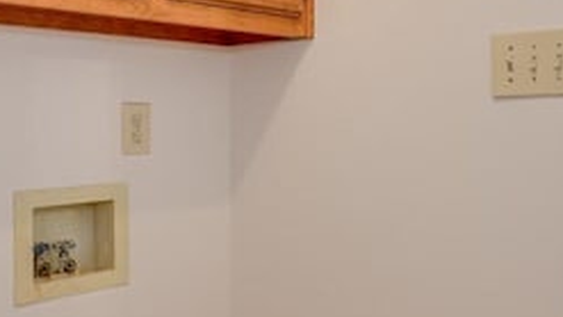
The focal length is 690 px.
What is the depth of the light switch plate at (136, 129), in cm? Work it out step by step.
Opposite edges: (136, 101), (136, 156)
Real size ≈ 13.5 cm
Apparent size = 156 - 101 = 55 px
Depth = focal length * real size / apparent size = 690 * 13.5 / 55 = 169.4 cm
